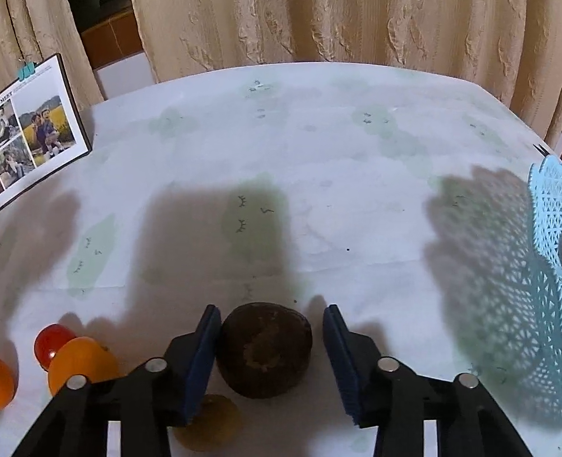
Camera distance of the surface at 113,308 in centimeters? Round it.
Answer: 14 centimeters.
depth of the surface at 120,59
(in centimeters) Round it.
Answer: 50 centimeters.
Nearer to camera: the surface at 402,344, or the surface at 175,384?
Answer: The surface at 175,384.
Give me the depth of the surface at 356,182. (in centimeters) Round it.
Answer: 19 centimeters.
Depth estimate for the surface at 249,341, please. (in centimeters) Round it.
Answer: 10 centimeters.
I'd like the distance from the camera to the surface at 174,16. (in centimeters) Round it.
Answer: 41 centimeters.
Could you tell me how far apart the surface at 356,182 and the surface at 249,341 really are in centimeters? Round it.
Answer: 13 centimeters.
